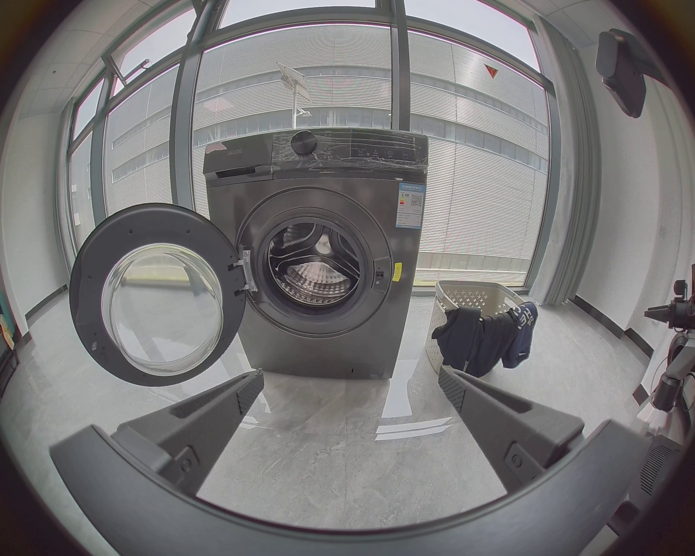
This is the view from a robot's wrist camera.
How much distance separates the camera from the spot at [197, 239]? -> Roughly 14.1 inches
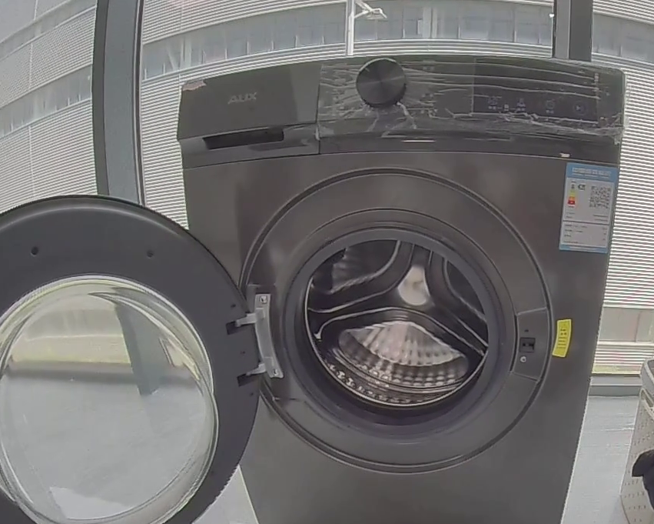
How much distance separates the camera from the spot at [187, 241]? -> Roughly 20.2 inches
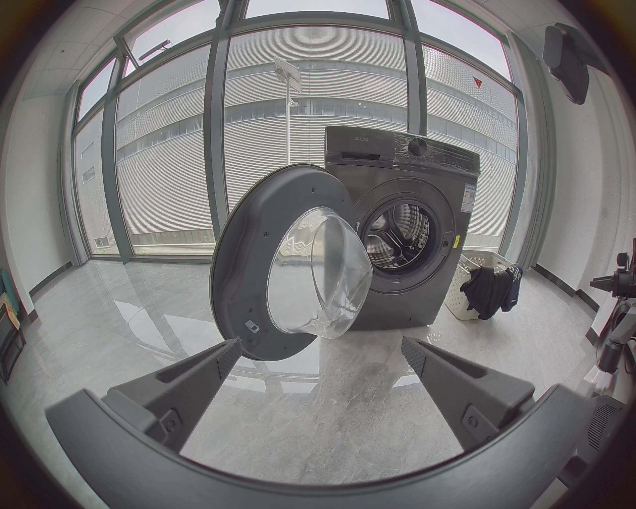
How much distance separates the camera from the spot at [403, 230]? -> Roughly 33.7 inches
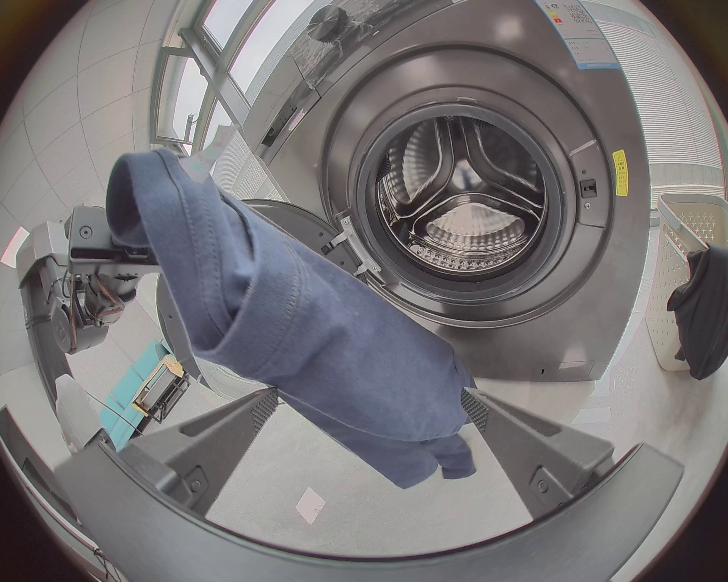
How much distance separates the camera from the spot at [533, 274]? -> Roughly 9.5 inches
